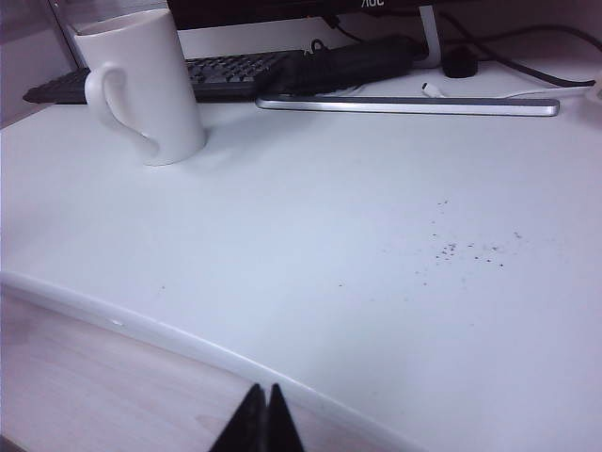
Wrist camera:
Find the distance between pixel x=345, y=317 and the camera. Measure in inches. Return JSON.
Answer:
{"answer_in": 8.7}
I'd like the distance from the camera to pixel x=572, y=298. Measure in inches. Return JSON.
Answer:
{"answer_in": 8.2}
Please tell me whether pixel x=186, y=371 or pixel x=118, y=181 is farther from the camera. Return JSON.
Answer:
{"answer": "pixel x=118, y=181"}
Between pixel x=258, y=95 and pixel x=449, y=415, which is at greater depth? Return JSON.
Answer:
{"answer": "pixel x=258, y=95"}
